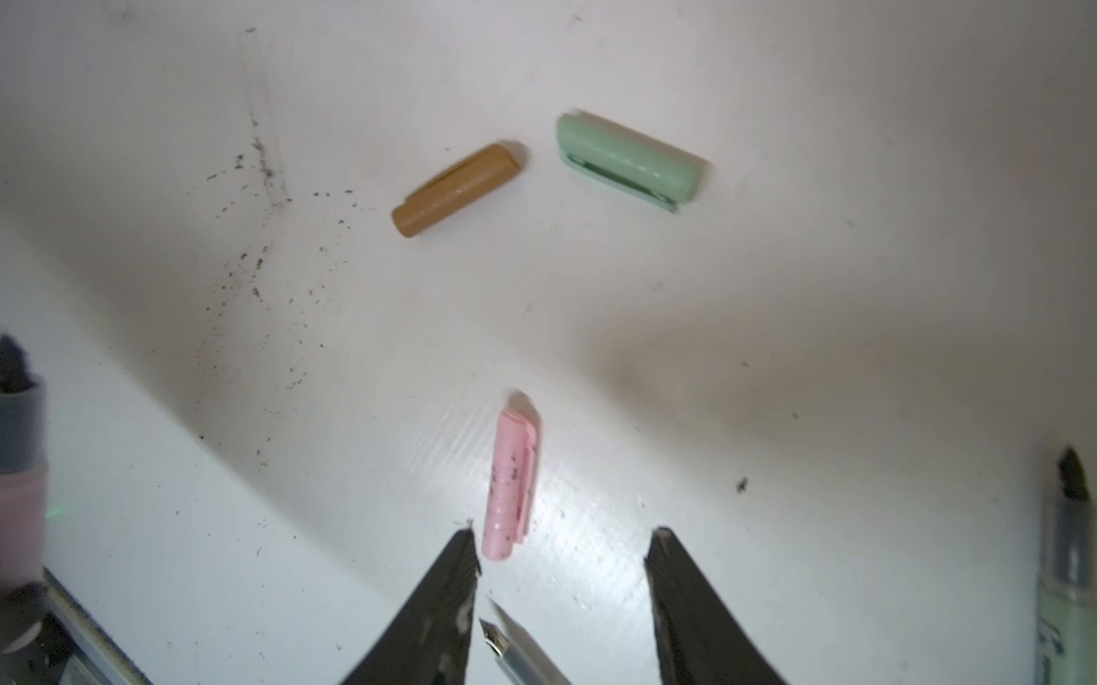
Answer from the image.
Carrying the brown cap @ x=457, y=190 to the green cap @ x=629, y=160 means a horizontal move to the right in the frame.
Sliding the pink cap @ x=510, y=480 over to the brown cap @ x=457, y=190 would move it in the image in this vertical direction: up.
The answer for where the green cap @ x=629, y=160 is vertically in the image relative to the pink cap @ x=510, y=480 is up.
